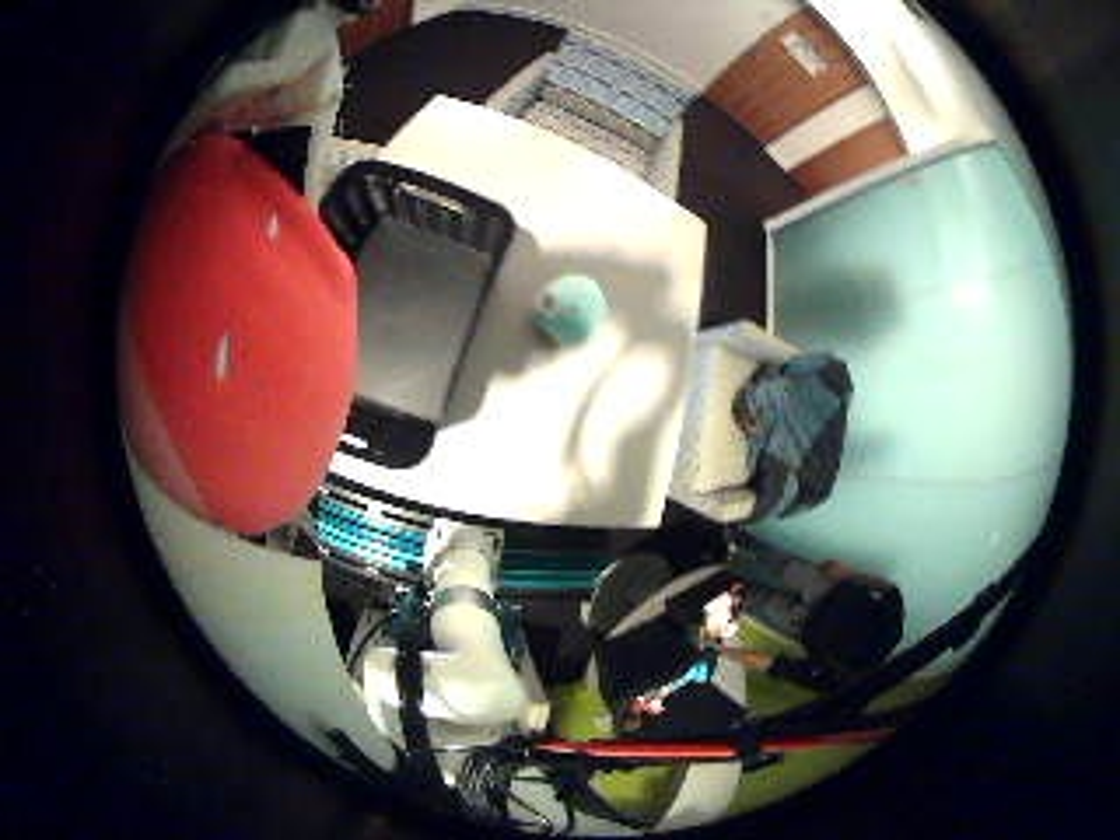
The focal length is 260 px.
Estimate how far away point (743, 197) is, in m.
2.360
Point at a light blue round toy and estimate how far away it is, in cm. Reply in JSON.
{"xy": [572, 306], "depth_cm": 38.7}
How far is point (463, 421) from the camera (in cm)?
39.2
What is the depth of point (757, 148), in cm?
294.3
